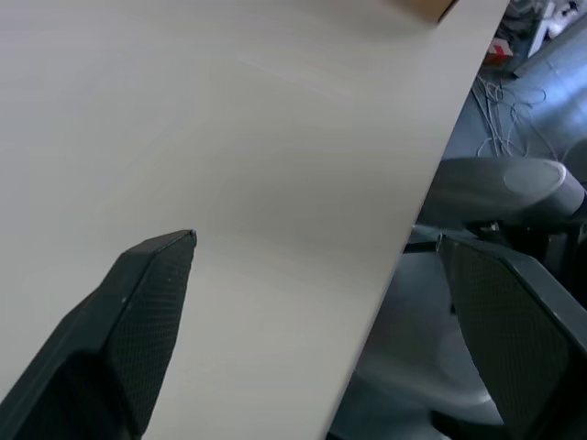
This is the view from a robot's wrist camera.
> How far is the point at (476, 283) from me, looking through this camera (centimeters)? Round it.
8 cm
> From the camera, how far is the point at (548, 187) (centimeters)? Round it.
38 cm
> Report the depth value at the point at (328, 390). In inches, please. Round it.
6 in
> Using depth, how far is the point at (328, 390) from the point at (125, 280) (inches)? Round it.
4 in
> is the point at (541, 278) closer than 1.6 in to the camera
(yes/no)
no
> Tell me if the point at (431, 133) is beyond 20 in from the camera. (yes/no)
no
